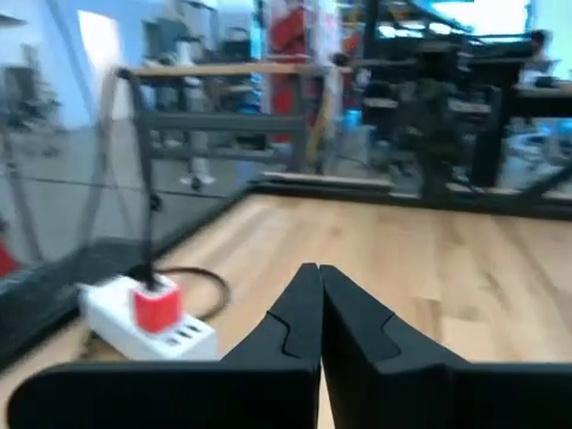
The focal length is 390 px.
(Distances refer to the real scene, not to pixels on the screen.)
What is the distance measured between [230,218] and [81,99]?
4.78 meters

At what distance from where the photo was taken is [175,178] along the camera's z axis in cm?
310.8

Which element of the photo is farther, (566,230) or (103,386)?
(566,230)

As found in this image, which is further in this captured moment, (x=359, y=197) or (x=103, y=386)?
(x=359, y=197)

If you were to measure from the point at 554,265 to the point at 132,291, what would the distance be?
0.47 meters

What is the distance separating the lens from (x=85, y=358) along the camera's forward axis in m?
0.34

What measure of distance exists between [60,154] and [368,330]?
459.6 cm

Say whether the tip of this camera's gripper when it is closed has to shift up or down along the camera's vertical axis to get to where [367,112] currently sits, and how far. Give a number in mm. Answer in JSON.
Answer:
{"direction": "up", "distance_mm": 175}

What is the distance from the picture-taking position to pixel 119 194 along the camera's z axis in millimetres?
2763

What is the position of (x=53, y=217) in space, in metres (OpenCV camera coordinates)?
(-1.472, 0.019, 2.427)

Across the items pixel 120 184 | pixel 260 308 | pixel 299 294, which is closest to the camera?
pixel 299 294

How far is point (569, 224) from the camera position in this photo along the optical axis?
0.57m

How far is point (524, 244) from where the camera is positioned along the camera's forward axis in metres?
0.51

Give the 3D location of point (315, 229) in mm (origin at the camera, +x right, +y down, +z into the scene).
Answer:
(43, 22, 574)

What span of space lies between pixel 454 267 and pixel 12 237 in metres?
2.44

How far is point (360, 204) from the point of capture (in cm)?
66.6

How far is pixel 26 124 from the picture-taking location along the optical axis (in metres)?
4.06

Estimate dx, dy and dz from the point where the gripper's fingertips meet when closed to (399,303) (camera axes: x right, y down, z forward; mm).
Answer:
(108, 73, 292)

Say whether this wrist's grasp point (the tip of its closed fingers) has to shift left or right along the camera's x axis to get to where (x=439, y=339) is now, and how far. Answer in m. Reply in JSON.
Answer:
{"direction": "right", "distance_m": 0.130}

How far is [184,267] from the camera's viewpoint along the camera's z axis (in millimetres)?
480

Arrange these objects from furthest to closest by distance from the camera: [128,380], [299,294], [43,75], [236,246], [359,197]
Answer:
[43,75]
[359,197]
[236,246]
[299,294]
[128,380]

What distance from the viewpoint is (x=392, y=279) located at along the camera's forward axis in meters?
0.44

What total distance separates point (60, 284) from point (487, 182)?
0.69 meters

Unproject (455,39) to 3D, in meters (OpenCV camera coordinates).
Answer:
(0.231, -0.238, 0.524)

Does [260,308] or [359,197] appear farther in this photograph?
[359,197]

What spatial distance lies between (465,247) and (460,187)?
0.21 metres

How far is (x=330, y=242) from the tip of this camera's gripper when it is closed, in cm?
42.8
